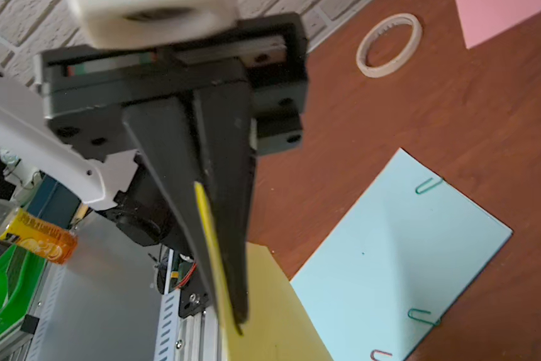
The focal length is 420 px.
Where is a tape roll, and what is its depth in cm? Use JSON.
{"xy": [372, 72], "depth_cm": 52.7}
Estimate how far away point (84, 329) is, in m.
0.660
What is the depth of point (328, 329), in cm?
38.4
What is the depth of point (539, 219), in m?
0.317
